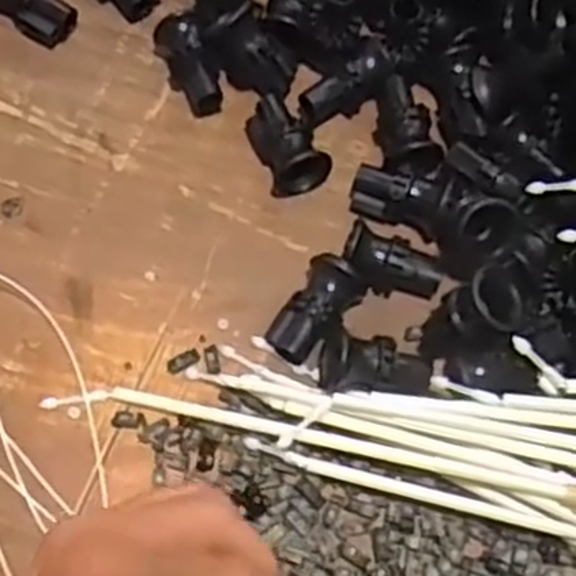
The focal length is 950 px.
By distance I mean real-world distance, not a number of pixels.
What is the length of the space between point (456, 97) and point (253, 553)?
0.857ft

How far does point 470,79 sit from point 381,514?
0.21 m

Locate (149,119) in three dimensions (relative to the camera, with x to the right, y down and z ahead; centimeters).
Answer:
(-7.0, -8.5, 47.8)

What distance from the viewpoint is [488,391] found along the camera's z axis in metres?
0.41

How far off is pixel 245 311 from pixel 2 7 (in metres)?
0.20

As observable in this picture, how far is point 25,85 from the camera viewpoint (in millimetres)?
483

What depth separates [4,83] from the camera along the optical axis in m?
0.48

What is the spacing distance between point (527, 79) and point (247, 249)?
15.6cm

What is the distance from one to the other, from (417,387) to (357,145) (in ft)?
0.44

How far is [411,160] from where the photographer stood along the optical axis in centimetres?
45.6

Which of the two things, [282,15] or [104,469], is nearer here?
[104,469]

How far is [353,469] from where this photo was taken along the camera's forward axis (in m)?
0.41

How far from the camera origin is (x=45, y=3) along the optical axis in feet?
1.56

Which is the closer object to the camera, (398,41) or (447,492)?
(447,492)

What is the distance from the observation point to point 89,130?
1.554 ft

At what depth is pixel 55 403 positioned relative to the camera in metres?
0.42

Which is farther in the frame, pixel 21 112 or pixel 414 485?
pixel 21 112

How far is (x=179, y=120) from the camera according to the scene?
1.565 ft

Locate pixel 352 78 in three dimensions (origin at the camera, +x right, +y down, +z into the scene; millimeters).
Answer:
(31, -101, 463)

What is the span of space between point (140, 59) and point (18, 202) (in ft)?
0.33

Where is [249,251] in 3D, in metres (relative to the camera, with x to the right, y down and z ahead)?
(-0.018, -0.018, 0.454)
